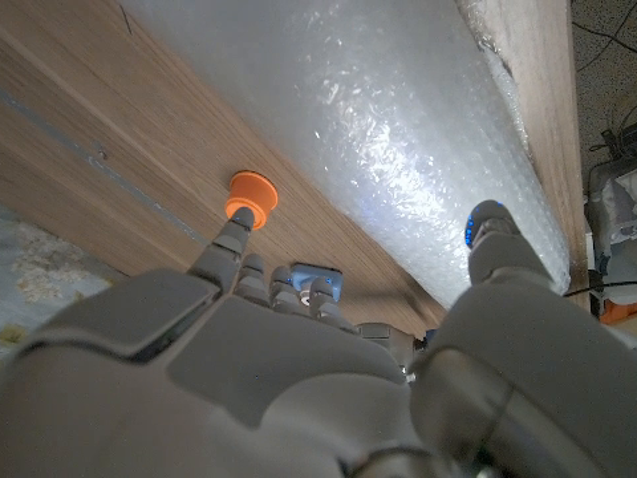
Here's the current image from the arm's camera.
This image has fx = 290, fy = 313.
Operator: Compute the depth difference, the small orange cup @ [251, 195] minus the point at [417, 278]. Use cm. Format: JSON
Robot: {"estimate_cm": 10}
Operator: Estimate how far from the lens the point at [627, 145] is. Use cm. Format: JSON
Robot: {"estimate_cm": 117}
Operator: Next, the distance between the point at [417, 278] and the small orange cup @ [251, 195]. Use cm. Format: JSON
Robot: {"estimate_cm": 20}
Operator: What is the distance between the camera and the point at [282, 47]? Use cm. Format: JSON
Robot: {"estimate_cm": 13}
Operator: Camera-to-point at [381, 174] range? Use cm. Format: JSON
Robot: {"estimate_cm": 16}
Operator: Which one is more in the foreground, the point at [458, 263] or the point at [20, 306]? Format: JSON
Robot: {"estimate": "point at [458, 263]"}
